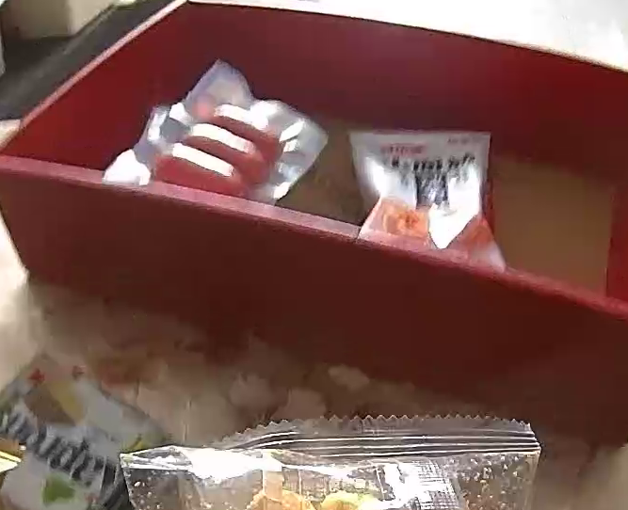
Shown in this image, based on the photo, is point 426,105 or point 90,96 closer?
point 90,96

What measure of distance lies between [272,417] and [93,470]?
2.74 inches

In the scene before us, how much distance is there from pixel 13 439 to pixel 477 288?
0.560ft

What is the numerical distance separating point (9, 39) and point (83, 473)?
821 millimetres

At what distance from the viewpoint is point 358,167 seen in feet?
1.058

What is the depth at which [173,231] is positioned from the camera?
0.835ft

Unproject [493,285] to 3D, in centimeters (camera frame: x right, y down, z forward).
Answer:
(5.6, 0.8, 21.4)

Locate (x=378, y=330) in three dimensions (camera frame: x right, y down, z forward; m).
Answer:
(0.023, 0.027, 0.251)

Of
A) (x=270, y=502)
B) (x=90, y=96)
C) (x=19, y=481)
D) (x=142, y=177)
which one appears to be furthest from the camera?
(x=90, y=96)

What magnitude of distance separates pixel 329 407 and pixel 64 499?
0.337 feet

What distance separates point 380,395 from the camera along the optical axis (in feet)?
0.862

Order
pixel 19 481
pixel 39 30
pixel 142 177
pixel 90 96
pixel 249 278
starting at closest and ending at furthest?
1. pixel 19 481
2. pixel 249 278
3. pixel 142 177
4. pixel 90 96
5. pixel 39 30

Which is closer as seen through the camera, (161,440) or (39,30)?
(161,440)

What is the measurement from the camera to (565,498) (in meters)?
0.228

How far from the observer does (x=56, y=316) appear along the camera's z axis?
29.8 cm

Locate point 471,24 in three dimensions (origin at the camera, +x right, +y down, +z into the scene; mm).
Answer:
(276, -427, 1210)

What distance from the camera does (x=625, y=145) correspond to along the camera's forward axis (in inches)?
13.45

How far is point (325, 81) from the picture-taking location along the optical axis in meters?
0.391

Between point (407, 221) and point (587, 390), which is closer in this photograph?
point (587, 390)

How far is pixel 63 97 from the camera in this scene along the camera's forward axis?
0.313 meters

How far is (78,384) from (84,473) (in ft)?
0.131

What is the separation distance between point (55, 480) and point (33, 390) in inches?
1.82

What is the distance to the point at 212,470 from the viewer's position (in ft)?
0.425
